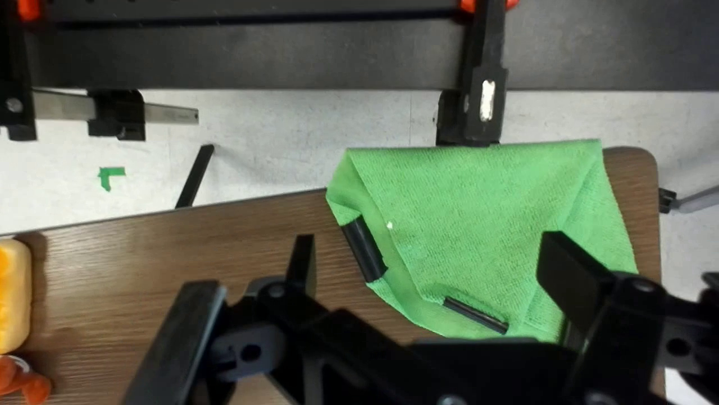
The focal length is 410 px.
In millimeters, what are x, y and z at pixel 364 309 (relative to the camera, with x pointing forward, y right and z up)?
(325, 2, -83)

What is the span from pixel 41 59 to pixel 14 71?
59 millimetres

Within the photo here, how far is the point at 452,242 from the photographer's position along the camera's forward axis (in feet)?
0.954

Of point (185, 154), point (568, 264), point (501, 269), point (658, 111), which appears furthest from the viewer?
point (185, 154)

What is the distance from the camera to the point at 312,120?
3.437 ft

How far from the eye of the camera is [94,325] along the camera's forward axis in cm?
35.3

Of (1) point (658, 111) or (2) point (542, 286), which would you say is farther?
(1) point (658, 111)

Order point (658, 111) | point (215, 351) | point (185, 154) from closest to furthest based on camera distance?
point (215, 351)
point (658, 111)
point (185, 154)

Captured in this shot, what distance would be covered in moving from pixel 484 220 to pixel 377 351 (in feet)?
0.709

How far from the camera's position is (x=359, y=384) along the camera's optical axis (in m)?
0.079

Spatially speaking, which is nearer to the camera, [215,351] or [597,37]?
[215,351]

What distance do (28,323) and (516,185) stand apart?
1.365 ft

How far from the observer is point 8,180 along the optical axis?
3.792 feet

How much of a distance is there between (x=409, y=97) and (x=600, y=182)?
0.791 metres

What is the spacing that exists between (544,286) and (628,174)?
0.161 metres

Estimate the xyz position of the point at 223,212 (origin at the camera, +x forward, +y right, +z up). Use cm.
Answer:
(32.2, -10.8, -0.7)

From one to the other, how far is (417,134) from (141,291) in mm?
788

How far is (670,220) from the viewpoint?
35.92 inches

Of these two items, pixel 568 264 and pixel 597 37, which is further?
pixel 597 37

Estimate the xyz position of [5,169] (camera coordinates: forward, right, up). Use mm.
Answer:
(1151, -994, 97)

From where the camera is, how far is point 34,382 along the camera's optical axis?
0.357 metres

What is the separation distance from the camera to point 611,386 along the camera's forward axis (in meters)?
0.071

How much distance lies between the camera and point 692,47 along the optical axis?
23.4 cm
